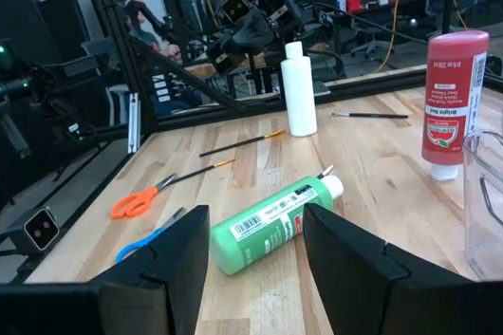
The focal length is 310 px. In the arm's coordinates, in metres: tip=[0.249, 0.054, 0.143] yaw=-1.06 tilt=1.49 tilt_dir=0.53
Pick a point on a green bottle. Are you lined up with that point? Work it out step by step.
Green bottle: pixel (273, 226)
Where the gripper would land, going straight down: below the image
Offset right in the image: about -0.002 m
Offset up in the image: about 0.158 m
Image right, in the arm's axes = (cos(yaw), sin(yaw)) = (cos(-1.06), sin(-1.06)) = (0.489, -0.872)
Image up, in the arm's axes = (-sin(yaw), cos(yaw)) = (0.872, 0.489)
Move = offset right * image right + offset up * image up = -0.002 * (0.489, -0.872) + 0.158 * (0.872, 0.489) = (0.137, 0.079) m
Target = tip + move = (0.249, 0.054) + (0.137, 0.079) = (0.386, 0.133) m
Length of the move = sqrt(0.137^2 + 0.079^2) = 0.158 m
Lined up (within 0.02 m)? 0.158 >= 0.02, so no
